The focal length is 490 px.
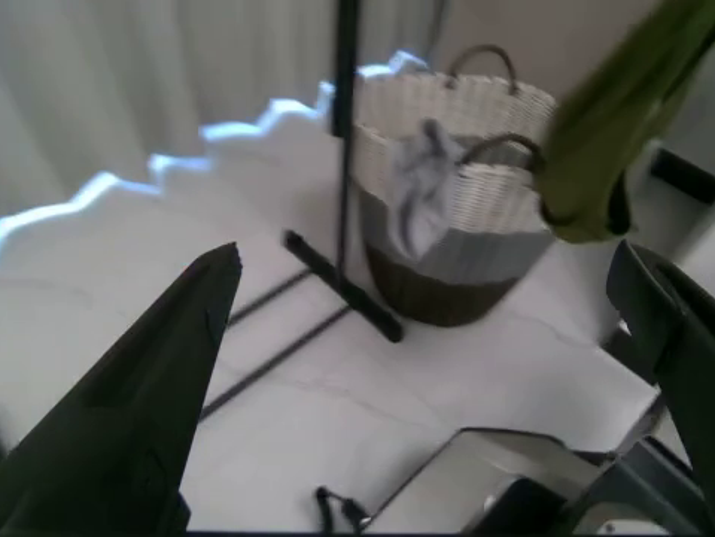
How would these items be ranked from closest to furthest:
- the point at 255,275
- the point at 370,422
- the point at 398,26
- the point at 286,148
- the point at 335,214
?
1. the point at 370,422
2. the point at 255,275
3. the point at 335,214
4. the point at 286,148
5. the point at 398,26

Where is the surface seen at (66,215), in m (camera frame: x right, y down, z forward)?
(-0.741, -0.135, 1.274)

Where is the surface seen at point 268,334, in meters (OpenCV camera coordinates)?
(-0.193, 0.148, 1.084)

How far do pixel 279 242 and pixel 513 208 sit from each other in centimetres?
64.0

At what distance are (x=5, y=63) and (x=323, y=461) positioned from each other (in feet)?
3.326

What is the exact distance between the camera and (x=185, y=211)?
131.7cm

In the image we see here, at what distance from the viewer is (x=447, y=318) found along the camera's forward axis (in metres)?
1.087

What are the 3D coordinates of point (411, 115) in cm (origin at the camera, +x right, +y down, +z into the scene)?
(11.9, -32.7, 103.1)

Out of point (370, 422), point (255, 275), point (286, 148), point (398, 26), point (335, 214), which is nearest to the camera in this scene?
point (370, 422)

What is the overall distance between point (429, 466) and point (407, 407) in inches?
12.96

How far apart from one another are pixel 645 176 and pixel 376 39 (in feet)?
3.410

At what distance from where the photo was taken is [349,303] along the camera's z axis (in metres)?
1.138

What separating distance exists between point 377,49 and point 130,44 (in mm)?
901

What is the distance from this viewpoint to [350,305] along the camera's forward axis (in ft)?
3.733

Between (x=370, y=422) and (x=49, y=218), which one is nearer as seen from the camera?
(x=370, y=422)

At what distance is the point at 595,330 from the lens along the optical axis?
1.151m

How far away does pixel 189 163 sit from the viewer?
1.427 meters

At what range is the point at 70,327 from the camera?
1.072m

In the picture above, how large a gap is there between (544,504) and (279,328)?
647 mm

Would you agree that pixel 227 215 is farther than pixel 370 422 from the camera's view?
Yes

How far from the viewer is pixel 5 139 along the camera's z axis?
109.7 centimetres

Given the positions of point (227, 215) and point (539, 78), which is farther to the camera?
point (539, 78)

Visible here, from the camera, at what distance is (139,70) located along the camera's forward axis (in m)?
1.193
